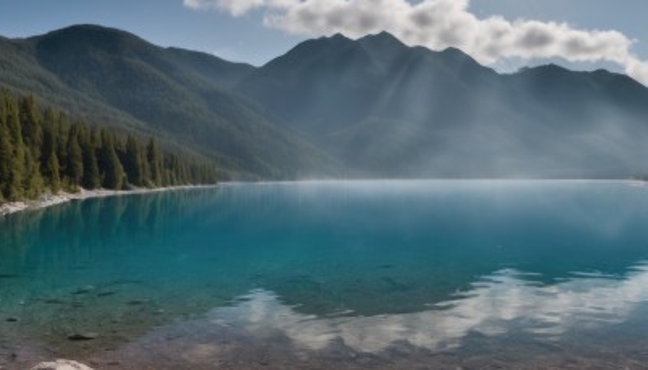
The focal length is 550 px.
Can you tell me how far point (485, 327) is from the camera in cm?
3034

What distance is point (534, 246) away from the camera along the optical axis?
6635 centimetres

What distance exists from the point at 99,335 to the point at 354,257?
3263cm

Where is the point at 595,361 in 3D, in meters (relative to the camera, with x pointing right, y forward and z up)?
(12.40, 24.08, -8.08)

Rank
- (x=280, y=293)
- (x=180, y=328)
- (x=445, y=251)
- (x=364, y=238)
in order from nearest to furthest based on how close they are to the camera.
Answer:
(x=180, y=328), (x=280, y=293), (x=445, y=251), (x=364, y=238)

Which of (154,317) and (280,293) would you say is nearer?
(154,317)

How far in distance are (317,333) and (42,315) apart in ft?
56.6

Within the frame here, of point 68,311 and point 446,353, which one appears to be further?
point 68,311

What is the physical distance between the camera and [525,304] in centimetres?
3540

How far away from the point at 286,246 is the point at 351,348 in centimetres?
4395

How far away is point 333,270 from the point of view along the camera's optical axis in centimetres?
5122

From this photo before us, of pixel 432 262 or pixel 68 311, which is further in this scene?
pixel 432 262

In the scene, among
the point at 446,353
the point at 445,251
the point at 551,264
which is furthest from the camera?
the point at 445,251

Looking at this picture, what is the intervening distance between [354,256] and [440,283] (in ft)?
59.8

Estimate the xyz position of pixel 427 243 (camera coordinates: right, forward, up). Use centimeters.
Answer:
(1381, 7164, -776)

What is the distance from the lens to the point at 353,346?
2746 cm

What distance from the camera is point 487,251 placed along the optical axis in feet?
205

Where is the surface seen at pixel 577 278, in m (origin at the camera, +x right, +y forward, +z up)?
(21.53, 44.61, -8.02)

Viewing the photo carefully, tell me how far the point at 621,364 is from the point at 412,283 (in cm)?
2124

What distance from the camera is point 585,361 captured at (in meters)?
24.2

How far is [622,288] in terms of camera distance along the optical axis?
40.0m

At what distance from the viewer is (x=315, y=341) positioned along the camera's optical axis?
93.6ft

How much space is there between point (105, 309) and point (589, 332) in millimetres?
29254
